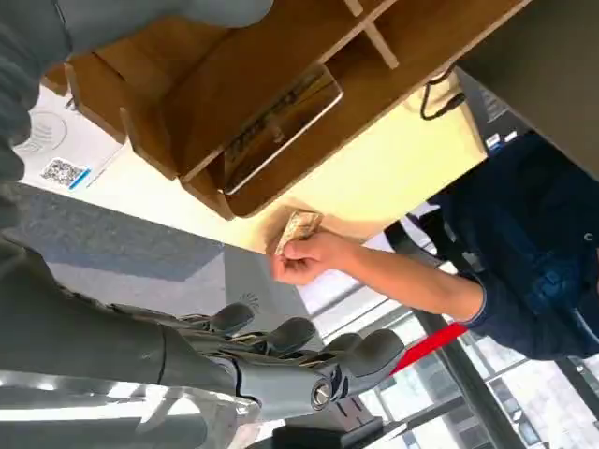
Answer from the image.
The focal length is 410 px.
Looking through the camera, the spot at pixel (x=456, y=285) is about 62.4cm away.
In the depth comparison of the spot at pixel (x=538, y=235) and the spot at pixel (x=255, y=137), the closer one is the spot at pixel (x=255, y=137).
Looking through the camera, the card near (x=281, y=127) is about 14.6cm away.
In camera coordinates, the spot at pixel (x=126, y=204) has a depth of 33.6cm.
Seen from the camera, the spot at pixel (x=291, y=101) lies at a depth of 15.1cm.
The z-distance from the camera to the spot at pixel (x=251, y=293) is 126.8cm.
The estimated depth of the spot at pixel (x=585, y=187) from the camera is 69.9cm.
